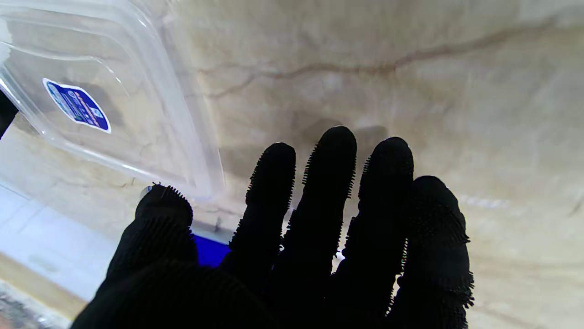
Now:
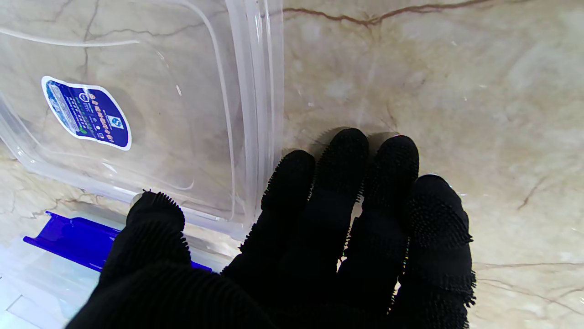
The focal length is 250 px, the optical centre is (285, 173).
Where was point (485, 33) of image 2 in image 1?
[501, 66]
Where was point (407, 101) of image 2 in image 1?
[432, 129]
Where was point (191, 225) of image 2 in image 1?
hidden
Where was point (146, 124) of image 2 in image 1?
[211, 158]
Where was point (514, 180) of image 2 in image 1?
[558, 189]
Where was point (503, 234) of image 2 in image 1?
[557, 237]
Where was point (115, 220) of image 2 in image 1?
[196, 227]
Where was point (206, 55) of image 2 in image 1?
[250, 107]
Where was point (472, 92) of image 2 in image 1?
[497, 117]
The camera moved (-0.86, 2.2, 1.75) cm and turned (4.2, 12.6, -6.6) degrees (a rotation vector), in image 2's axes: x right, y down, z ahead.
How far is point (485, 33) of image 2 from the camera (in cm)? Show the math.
In image 1: (501, 66)
Lens distortion: small
Corrected for the turn = (501, 66) rotated by (-4.2, -12.6, 6.6) degrees = (423, 119)
Parallax in y = 119 − 33 = 86 px
Pixels from centre = 119 − 173 = -54 px
Depth = (focal length × move down − pixels from centre × move ahead) / parallax = (250 × 2.2 − (-54) × 1.75) / 86 = (550 − (-94.5)) / 86 = 644.5 / 86 = 7.5 cm
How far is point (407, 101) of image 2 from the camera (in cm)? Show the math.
In image 1: (432, 129)
Lens distortion: small
Corrected for the turn = (432, 129) rotated by (-4.2, -12.6, 6.6) degrees = (367, 163)
Parallax in y = 163 − 101 = 62 px
Pixels from centre = 163 − 173 = -10 px
Depth = (focal length × move down − pixels from centre × move ahead) / parallax = (250 × 2.2 − (-10) × 1.75) / 62 = (550 − (-17.5)) / 62 = 567.5 / 62 = 9.2 cm
